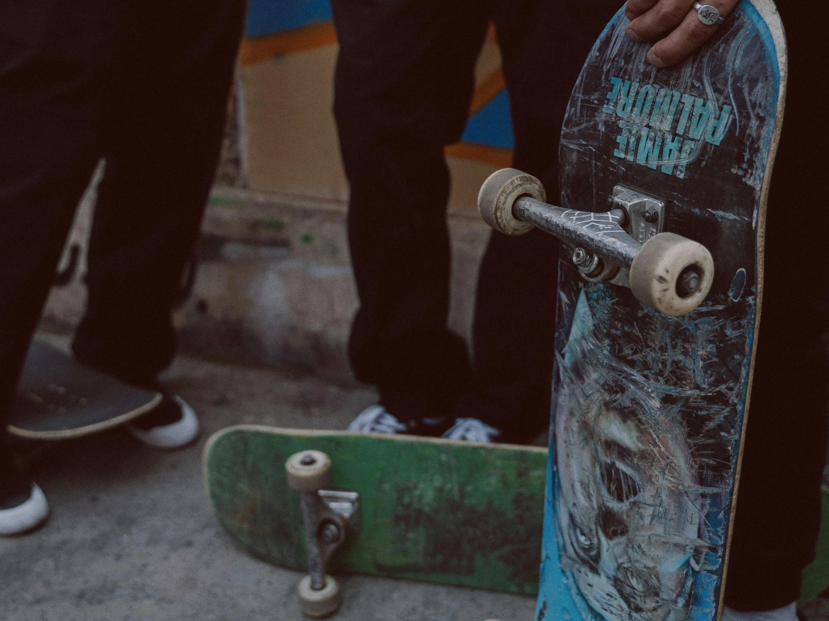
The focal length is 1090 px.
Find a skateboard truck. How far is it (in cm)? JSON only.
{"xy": [607, 240], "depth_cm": 88.7}
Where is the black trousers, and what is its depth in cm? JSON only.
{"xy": [46, 137], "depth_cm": 143.9}
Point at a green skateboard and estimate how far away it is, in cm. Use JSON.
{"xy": [403, 508], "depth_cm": 134.7}
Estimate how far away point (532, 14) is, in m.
1.376
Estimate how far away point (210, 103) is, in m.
1.675
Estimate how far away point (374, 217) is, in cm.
147.6
